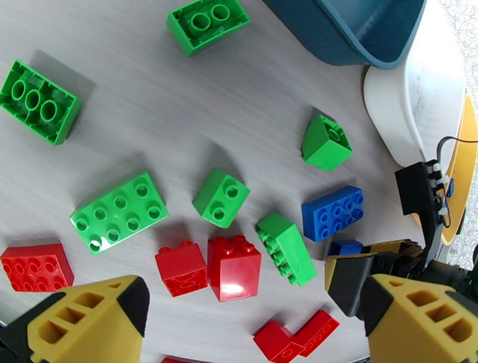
Q: Knock the small blue brick at x=325, y=216 into the green brick at x=201, y=23: which way does the green brick at x=201, y=23 go on camera, left or right?
A: left
Q: With x increasing to the right across the image, is the x-coordinate of the green brick at x=201, y=23 greater than that of the small blue brick at x=325, y=216?
A: no
